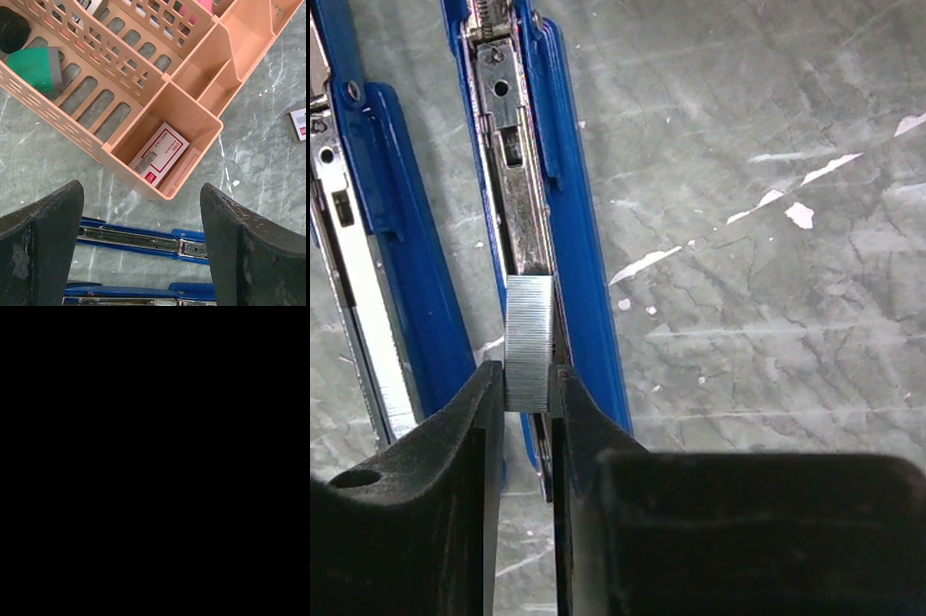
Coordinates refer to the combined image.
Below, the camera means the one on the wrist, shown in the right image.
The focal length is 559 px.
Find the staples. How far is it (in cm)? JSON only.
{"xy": [531, 336], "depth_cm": 14.8}
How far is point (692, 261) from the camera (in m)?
0.177
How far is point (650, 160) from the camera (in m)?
0.172
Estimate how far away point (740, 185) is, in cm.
17.0
